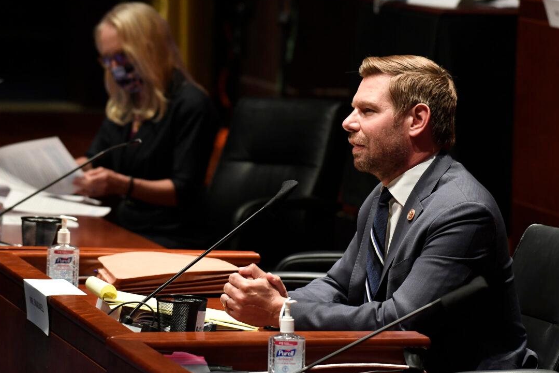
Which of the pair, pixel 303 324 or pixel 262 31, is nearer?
pixel 303 324

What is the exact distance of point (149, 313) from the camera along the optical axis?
406cm

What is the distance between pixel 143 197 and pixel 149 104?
408mm

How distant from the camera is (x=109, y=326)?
343cm

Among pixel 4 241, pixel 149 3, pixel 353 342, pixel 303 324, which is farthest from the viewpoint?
pixel 149 3

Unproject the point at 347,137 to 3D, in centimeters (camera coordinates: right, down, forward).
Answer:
(25, -19, 760)

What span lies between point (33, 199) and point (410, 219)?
9.67 ft

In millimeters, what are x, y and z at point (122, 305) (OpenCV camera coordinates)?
(-312, 238, 4021)

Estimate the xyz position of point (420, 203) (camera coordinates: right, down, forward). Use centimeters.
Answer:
(30, 4, 423)

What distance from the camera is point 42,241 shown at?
5331 millimetres

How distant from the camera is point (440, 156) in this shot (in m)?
4.36

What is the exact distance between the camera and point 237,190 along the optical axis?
25.6 feet

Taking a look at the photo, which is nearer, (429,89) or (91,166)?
(429,89)

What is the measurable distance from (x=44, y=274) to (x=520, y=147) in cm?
342

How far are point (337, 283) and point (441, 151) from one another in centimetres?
51

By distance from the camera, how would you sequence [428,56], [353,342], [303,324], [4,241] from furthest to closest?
[428,56]
[4,241]
[303,324]
[353,342]

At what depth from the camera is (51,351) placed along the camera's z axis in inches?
154

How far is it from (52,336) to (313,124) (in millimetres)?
3799

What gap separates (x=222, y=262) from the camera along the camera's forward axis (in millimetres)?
4755

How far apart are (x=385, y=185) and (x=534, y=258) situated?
16.0 inches

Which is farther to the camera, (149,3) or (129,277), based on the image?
(149,3)

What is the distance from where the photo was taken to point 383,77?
4.37m

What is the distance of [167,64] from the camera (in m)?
7.81
